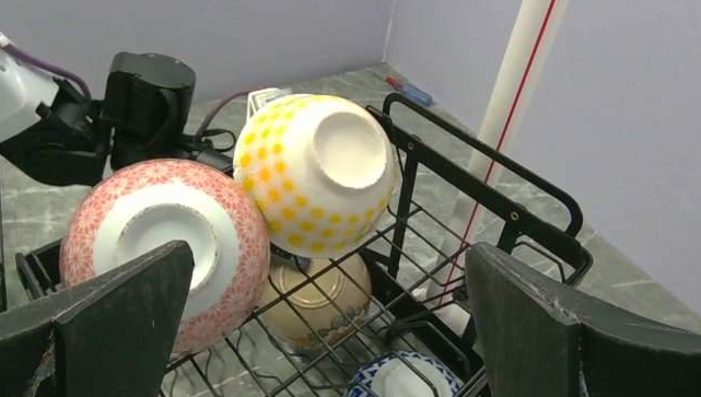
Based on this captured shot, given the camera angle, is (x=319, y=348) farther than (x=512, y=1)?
No

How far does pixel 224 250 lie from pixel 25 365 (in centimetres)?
17.0

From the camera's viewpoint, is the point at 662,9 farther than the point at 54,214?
No

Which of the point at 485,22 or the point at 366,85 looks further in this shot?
the point at 366,85

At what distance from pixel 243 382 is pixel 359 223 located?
0.255 metres

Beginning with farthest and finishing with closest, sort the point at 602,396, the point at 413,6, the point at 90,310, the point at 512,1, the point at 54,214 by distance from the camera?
the point at 413,6
the point at 512,1
the point at 54,214
the point at 90,310
the point at 602,396

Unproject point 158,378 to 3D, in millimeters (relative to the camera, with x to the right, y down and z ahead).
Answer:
(-51, 47, 124)

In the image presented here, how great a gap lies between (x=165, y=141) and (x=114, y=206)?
7.84 inches

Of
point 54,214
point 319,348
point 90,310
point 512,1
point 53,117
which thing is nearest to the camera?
point 90,310

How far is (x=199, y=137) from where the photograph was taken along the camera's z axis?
0.456 metres

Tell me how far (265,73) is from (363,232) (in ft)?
2.131

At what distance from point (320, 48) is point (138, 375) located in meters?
0.872

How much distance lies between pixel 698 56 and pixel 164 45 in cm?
72.7

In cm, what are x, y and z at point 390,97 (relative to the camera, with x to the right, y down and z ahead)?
(3.1, -7.6, 36.0)

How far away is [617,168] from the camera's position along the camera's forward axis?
620 millimetres

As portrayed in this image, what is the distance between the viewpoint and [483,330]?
13.0 centimetres

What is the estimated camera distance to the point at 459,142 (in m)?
0.800

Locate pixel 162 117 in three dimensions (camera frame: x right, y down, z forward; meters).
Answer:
(-0.162, -0.070, 0.405)

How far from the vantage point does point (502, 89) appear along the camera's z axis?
312 millimetres

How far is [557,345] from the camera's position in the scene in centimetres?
8.5

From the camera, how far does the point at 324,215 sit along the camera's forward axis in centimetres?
29.7

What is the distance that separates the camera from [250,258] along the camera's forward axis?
26.0cm

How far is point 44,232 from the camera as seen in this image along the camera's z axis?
0.589 m
